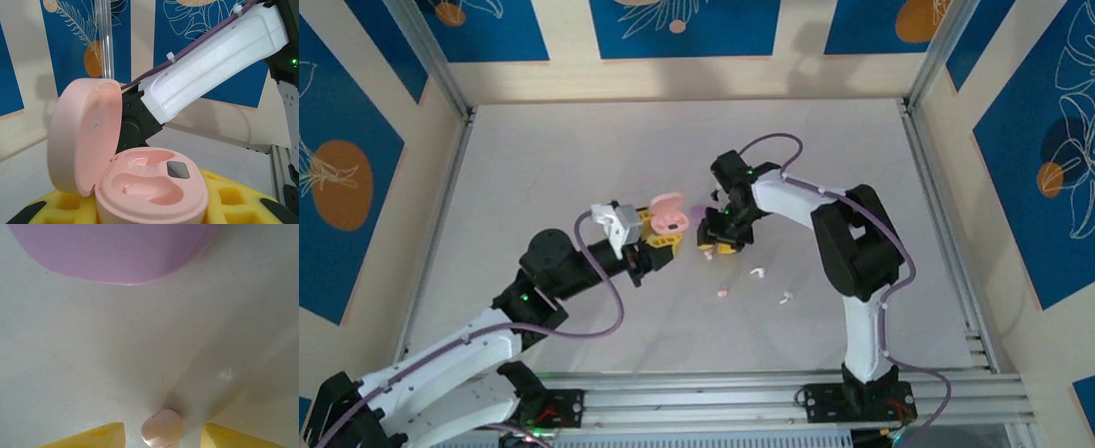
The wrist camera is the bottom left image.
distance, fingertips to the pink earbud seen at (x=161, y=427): 0.004 meters
